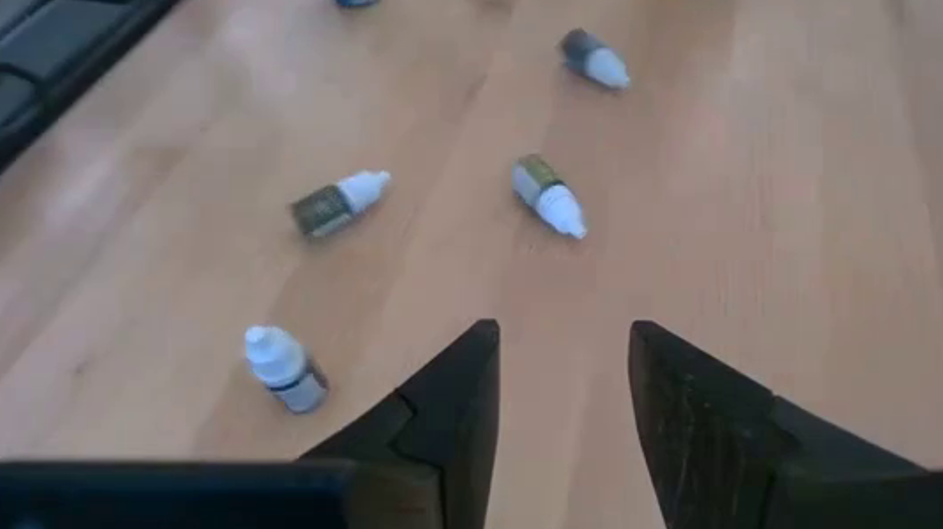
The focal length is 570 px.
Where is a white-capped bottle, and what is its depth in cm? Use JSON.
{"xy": [282, 363], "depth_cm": 19.5}
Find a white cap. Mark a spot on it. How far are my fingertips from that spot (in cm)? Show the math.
Where the fingertips would meet: at (563, 364), depth ≈ 10.9 cm
White cap: at (363, 186), depth ≈ 26.8 cm
Forward = object depth − fingertip depth = 26.8 − 10.9 = 15.9 cm
Right of the fingertips ≈ -7.8 cm
Down from the fingertips ≈ -5.6 cm
Total distance = √(forward² + right² + down²) = √(15.9² + (-7.8)² + (-5.6)²) = 18.6 cm
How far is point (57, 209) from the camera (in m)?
0.28
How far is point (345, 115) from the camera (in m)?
0.32
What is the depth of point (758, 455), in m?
0.06
